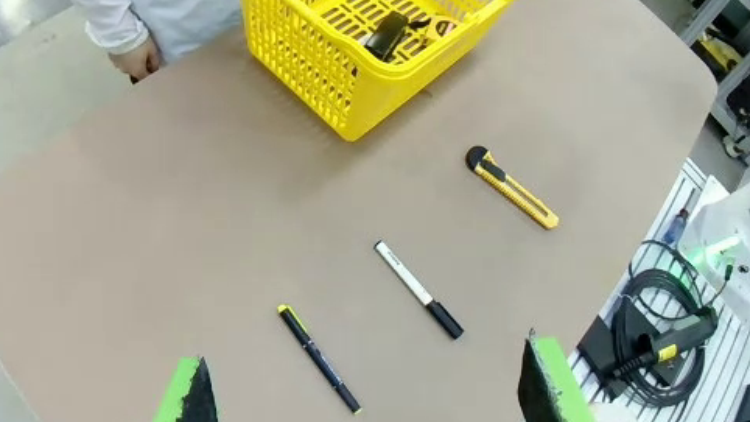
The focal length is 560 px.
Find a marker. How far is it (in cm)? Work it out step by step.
Position in the image: (431, 305)
Opposite edges: (376, 242), (459, 335)
Apparent size = √((459 − 376)² + (335 − 242)²) = 125 px
Physical size ≈ 13.7 cm
Distance from the camera = focal length × physical size ÷ apparent size = 560 × 13.7 ÷ 125 = 61.4 cm
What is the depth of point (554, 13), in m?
0.874
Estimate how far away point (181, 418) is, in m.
0.109
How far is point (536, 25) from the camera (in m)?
0.846
